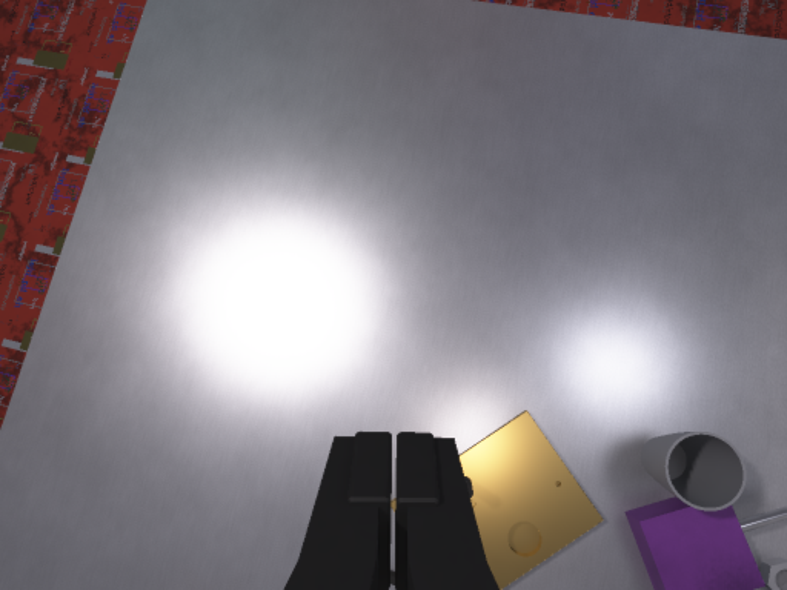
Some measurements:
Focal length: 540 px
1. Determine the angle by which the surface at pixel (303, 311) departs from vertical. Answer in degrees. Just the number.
90
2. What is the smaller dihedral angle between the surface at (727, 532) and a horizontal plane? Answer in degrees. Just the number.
0
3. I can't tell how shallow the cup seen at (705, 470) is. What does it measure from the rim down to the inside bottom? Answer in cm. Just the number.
7.5
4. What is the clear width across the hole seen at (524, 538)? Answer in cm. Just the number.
2.8
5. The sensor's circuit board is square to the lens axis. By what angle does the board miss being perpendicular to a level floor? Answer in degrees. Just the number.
77
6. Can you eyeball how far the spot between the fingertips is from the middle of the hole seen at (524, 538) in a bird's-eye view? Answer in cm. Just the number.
12.1
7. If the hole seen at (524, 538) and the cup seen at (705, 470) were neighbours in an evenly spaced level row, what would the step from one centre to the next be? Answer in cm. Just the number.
13.7
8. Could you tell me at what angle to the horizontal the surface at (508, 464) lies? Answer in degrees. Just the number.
0
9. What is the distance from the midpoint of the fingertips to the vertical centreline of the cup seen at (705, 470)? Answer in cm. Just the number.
19.1
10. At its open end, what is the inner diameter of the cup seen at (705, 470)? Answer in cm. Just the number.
5.0
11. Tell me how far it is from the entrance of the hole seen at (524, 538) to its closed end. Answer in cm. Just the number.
1.1
